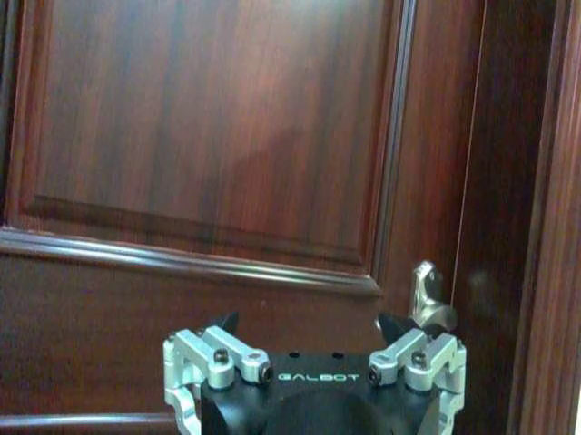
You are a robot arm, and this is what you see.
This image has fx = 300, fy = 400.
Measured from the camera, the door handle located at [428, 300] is 0.400 m away.
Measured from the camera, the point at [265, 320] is 0.355 m away.
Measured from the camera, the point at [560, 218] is 0.329 m away.
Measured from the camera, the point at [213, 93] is 0.331 m away.
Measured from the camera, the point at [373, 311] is 0.393 m away.
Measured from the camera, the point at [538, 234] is 0.332 m away.
